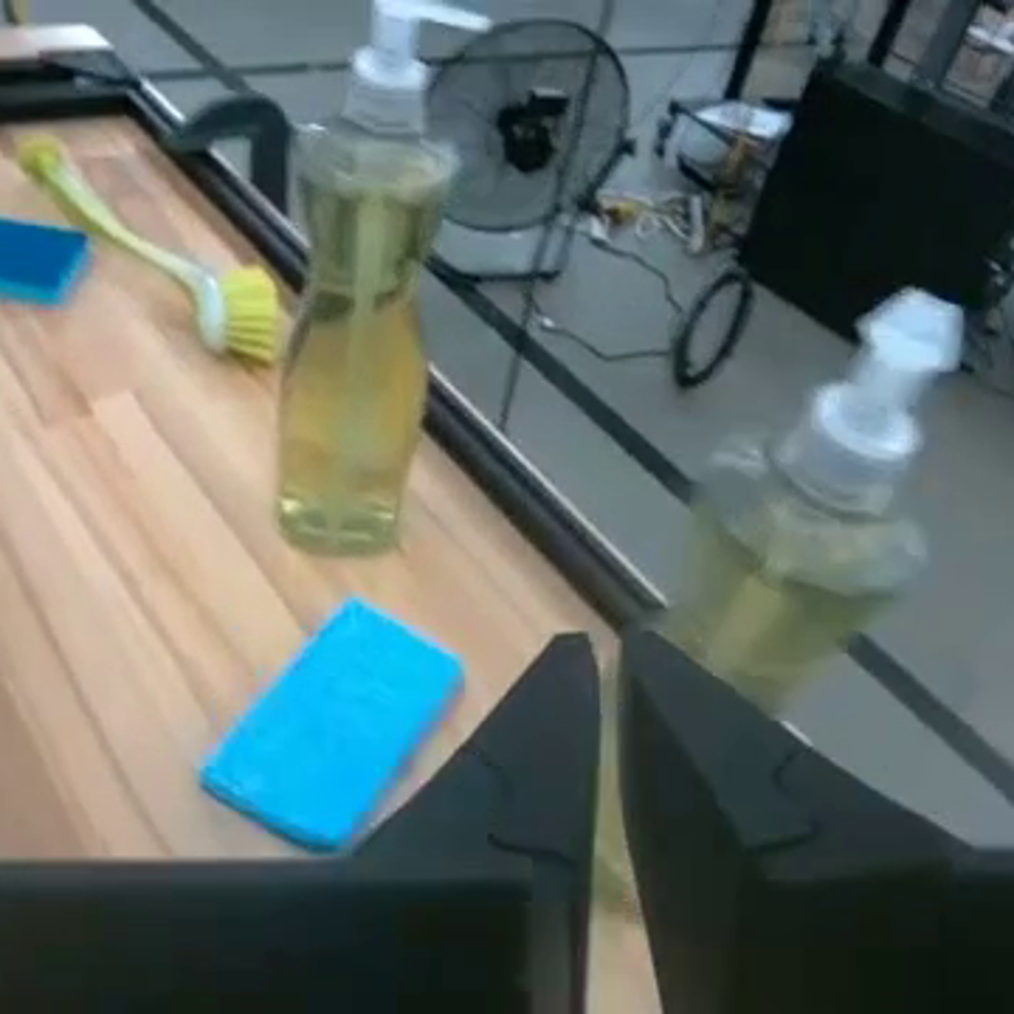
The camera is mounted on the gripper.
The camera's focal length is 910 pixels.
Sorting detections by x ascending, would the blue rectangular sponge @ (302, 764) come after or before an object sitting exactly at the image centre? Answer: before
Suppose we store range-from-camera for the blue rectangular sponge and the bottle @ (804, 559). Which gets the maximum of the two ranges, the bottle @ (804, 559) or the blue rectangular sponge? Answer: the blue rectangular sponge
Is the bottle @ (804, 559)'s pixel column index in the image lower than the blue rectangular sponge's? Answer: no
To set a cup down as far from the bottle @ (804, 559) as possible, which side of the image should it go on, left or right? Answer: left
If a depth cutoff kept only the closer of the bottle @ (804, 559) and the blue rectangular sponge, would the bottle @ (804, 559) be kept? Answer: yes
